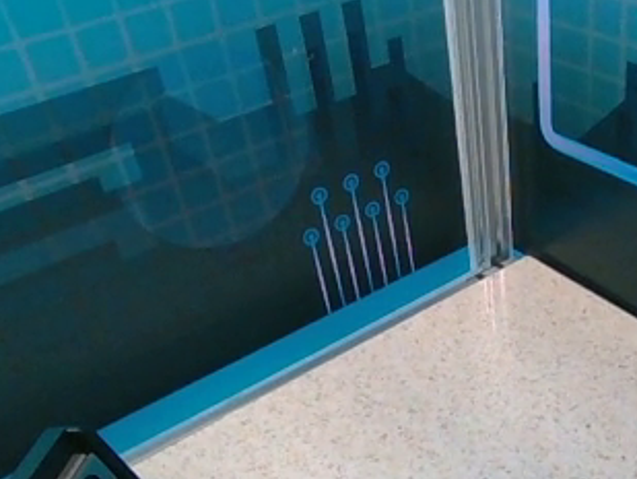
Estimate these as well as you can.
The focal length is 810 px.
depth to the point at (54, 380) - 76 cm
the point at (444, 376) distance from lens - 75 cm
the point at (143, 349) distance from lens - 79 cm
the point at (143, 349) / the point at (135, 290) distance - 6 cm
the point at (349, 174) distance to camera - 83 cm
